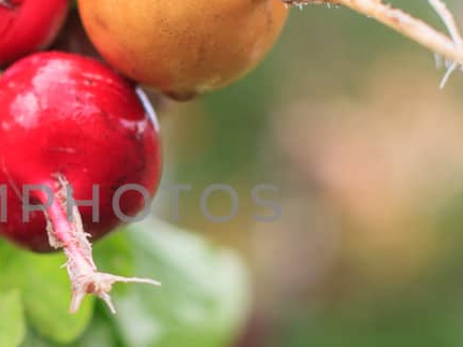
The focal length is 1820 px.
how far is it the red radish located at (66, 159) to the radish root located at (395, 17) About 2.2 inches, straight-line.
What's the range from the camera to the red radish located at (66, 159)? Maybe 11.2 inches.
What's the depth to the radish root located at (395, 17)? Close to 10.8 inches.
